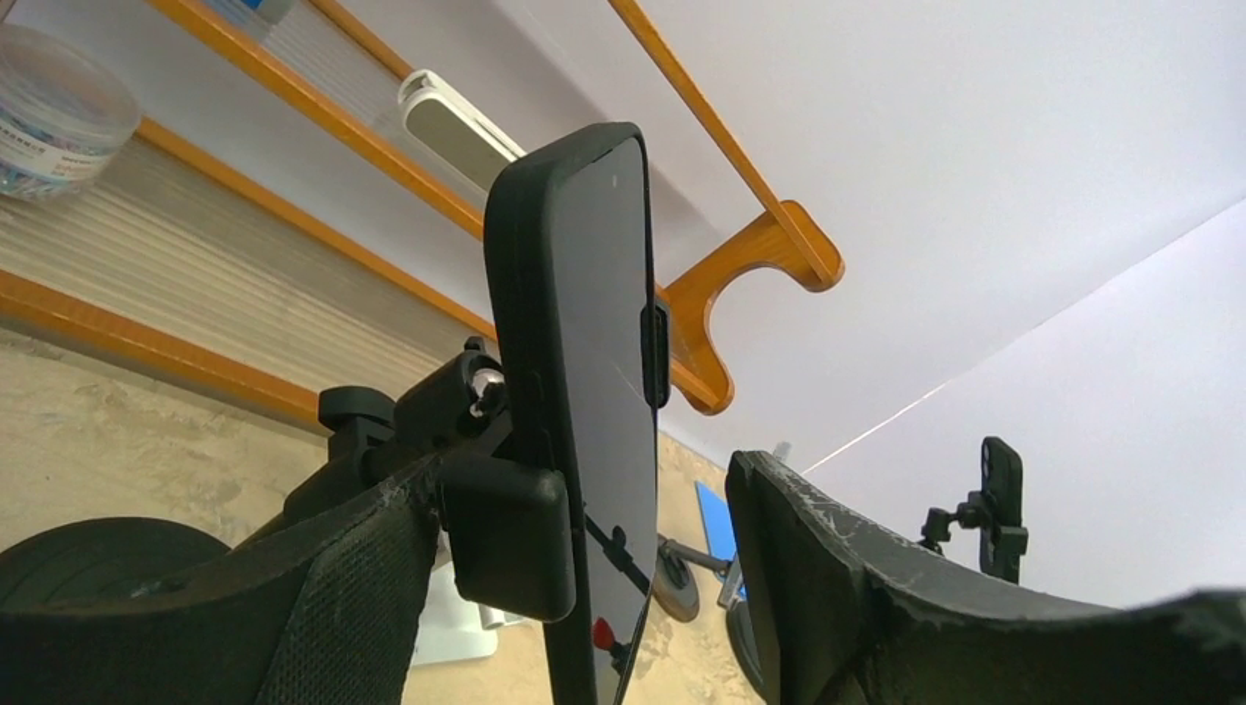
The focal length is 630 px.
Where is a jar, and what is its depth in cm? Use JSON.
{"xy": [52, 110], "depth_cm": 27.9}
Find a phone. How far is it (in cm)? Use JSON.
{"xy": [581, 367], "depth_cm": 11.9}
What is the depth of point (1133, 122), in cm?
71.8
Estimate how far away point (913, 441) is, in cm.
106.0
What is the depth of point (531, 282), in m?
0.101
